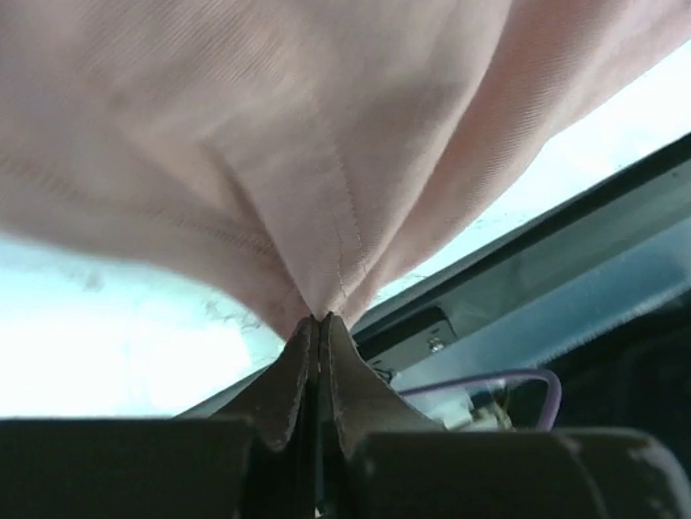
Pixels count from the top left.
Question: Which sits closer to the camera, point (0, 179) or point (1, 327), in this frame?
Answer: point (0, 179)

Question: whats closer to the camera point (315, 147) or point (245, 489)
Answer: point (245, 489)

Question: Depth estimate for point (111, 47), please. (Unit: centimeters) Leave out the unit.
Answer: 8.5

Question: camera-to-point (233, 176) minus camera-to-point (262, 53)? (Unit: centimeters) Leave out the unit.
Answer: 3.0

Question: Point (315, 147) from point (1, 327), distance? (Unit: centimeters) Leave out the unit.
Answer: 10.2

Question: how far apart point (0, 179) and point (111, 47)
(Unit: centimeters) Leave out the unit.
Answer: 3.9

